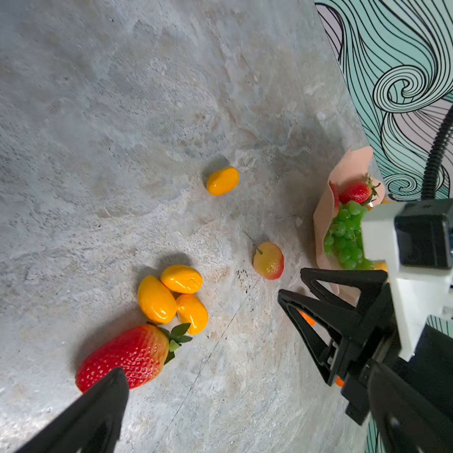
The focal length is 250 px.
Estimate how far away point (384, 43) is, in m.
0.471
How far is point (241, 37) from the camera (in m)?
0.286
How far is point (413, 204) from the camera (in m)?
0.152
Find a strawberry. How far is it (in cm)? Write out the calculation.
Pixel: (140, 351)
Edge pixels: (121, 334), (147, 381)
Size in pixels = sqrt((147 - 121)^2 + (381 - 334)^2) = 54 px
Physical size: about 3.7 cm
Depth = focal length * physical size / size in pixels = 250 * 3.7 / 54 = 17.1 cm
